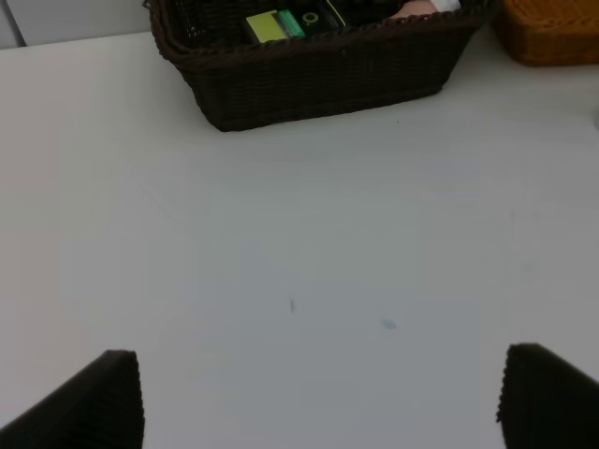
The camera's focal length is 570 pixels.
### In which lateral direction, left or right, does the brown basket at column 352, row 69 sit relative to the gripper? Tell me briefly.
The brown basket at column 352, row 69? right.

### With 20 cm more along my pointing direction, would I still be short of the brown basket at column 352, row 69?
yep

